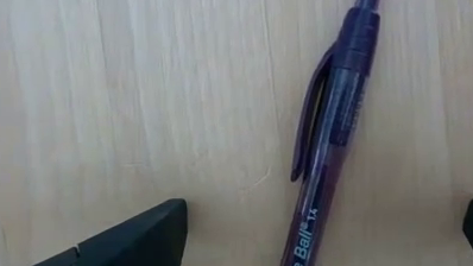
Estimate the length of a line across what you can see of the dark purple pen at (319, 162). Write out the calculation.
Actual size ≈ 1.2 cm
Edges: (294, 156), (340, 168)
Apparent size = √((340 - 294)² + (168 - 156)²) = 48 px
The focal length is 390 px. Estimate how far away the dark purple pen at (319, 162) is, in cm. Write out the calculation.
Depth = focal length × actual size / apparent size = 390 × 1.2 / 48 = 9.8 cm
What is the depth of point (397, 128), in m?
0.105
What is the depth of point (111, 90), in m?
0.105
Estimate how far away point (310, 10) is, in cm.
10.3
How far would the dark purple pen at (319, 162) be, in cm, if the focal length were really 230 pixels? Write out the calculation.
Depth = focal length × actual size / apparent size = 230 × 1.2 / 48 = 5.8 cm
